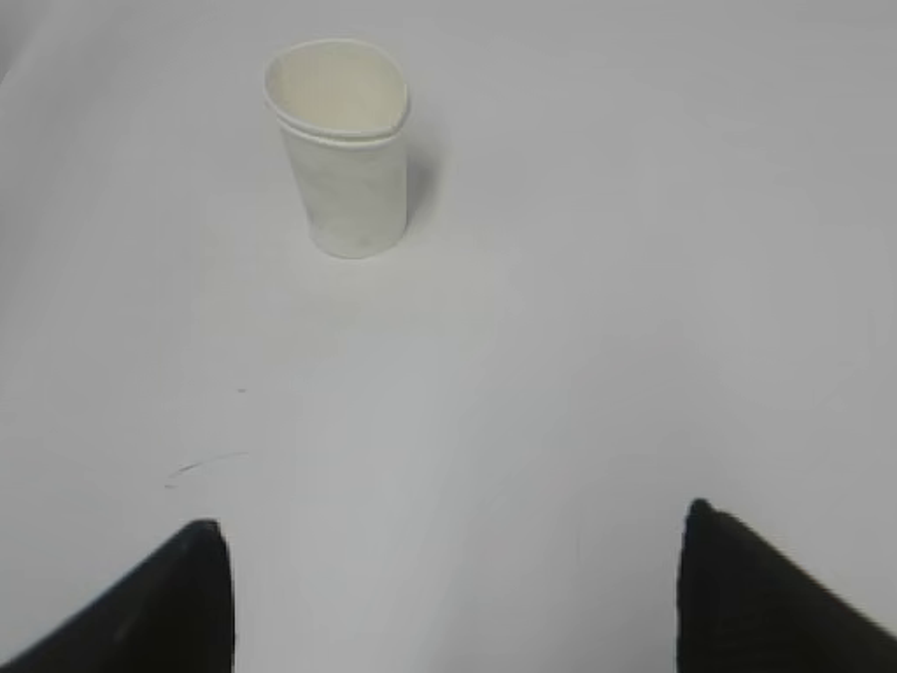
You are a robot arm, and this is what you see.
The estimate for the length of the cup is 10.5 centimetres.
The real width of the cup is roughly 5.8 centimetres.
The cup is at a depth of 38.9 centimetres.
